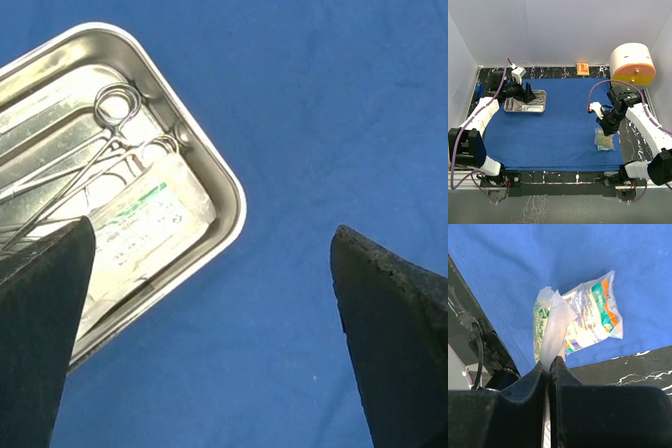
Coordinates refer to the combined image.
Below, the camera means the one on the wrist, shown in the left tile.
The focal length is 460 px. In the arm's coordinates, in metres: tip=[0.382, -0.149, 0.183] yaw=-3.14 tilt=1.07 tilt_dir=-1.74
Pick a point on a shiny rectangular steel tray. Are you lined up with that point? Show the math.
Shiny rectangular steel tray: at (231, 201)
Going straight down, the gripper lands at: (141, 248)
Gap right in the picture ≈ 0.051 m
Gap up in the picture ≈ 0.029 m
Picture right, in the arm's axes = (cos(yaw), sin(yaw)) = (cos(-3.14), sin(-3.14)) = (-1.000, -0.002)
Picture up, in the arm's axes = (-sin(yaw), cos(yaw)) = (0.002, -1.000)
Move = gap right × picture right + gap up × picture up = 0.051 × (-1.000, -0.002) + 0.029 × (0.002, -1.000) = (-0.051, -0.029) m
Goal = tip + move = (0.382, -0.149) + (-0.051, -0.029) = (0.331, -0.178) m
Distance to move = √((-0.051)² + (-0.029)²) = 0.059 m
Lined up (within 0.02 m)? 0.059 ≥ 0.02, so no
